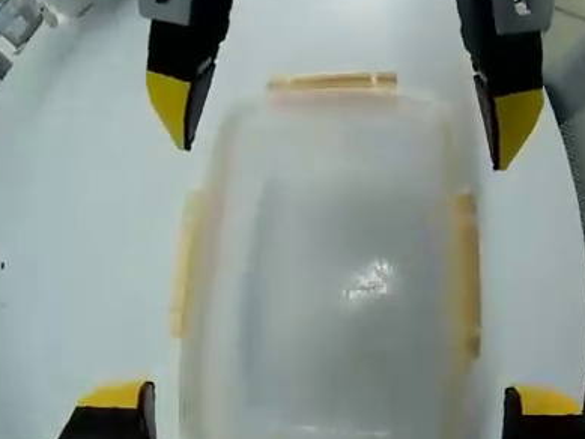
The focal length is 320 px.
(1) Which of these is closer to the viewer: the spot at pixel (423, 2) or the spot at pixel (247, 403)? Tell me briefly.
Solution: The spot at pixel (247, 403), I think.
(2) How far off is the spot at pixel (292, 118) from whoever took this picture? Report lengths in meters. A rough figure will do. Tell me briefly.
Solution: I'd say 0.23 meters.
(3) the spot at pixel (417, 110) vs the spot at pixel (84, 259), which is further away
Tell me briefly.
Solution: Looks like the spot at pixel (84, 259).
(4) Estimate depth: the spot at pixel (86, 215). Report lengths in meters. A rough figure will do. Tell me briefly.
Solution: Close to 0.26 meters.
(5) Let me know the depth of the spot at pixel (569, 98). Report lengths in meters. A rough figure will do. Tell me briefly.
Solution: 0.18 meters from the camera.
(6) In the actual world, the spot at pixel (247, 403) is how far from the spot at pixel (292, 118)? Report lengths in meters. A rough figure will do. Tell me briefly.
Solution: About 0.20 meters apart.
